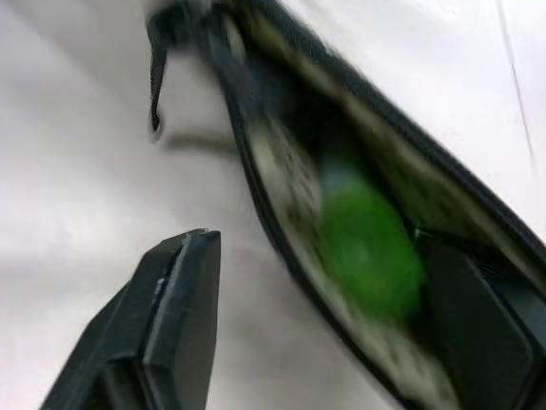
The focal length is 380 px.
What's the spatial distance between the highlighter at <369, 244> and point <172, 131>, in centimetres? Digits only.
Answer: 10.9
How far away does the highlighter at <369, 244> sit from the point where this was shot, in centimetres? Digits only.
Answer: 10.2
Point <172, 131> is how far from the camera, in centimetres? Digits only.
Answer: 17.1
does point <79, 249> sit closer to the lens than point <399, 304> does
Yes or no?
Answer: no
Estimate depth: point <427, 213>. Use centimetres. Digits only.
Answer: 9.6
